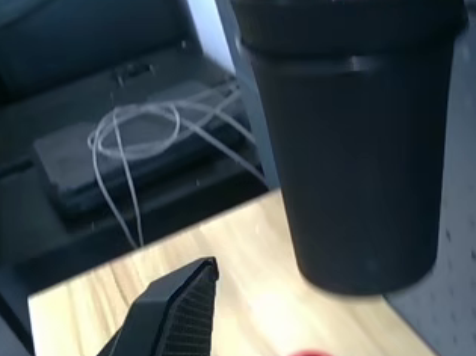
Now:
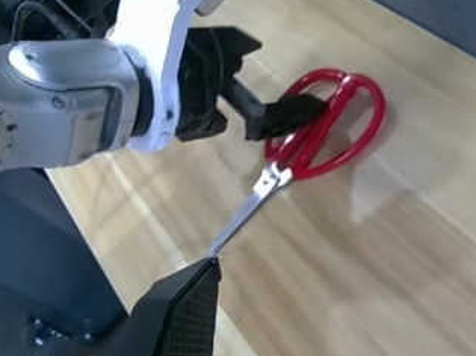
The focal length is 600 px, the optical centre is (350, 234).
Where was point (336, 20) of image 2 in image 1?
[344, 306]
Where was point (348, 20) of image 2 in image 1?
[355, 309]
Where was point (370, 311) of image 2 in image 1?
out of view
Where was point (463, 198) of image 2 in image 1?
out of view
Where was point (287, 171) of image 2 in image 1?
out of view
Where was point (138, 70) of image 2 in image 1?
hidden
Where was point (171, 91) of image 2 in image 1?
out of view
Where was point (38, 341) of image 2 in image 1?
out of view
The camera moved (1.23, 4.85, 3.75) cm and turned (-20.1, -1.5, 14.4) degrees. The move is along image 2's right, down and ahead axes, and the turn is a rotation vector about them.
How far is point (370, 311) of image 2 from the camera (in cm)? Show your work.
Match in image 1: out of view, so can't triangulate
Depth ≈ 34.3 cm
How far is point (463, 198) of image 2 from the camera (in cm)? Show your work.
Match in image 1: out of view, so can't triangulate
Depth ≈ 36.0 cm
